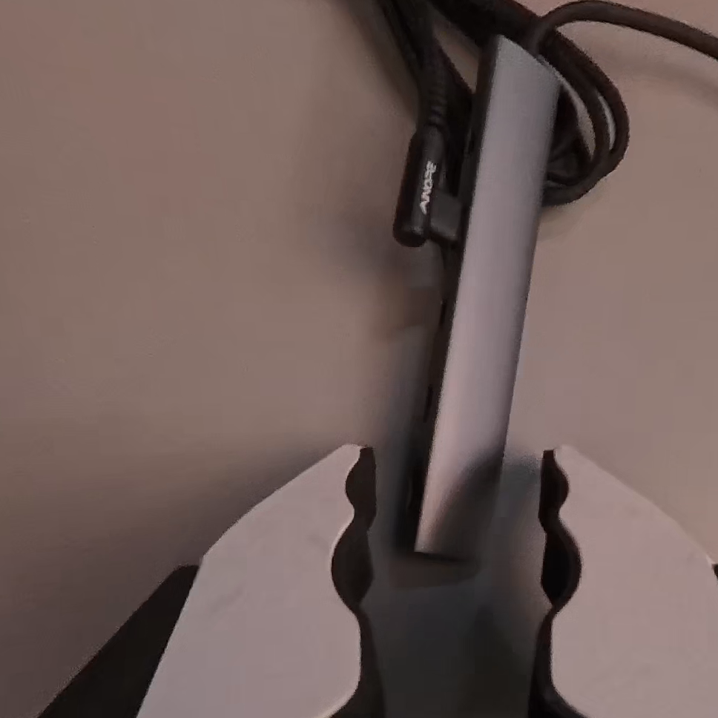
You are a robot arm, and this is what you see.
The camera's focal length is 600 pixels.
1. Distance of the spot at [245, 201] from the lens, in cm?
17.6 centimetres
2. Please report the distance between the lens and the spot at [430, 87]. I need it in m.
0.161 metres
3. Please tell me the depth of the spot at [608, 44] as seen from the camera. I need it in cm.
19.1 centimetres
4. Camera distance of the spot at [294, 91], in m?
0.189 metres
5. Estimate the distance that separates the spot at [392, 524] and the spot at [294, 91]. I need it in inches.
4.8 inches
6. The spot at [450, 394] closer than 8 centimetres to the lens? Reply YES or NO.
NO
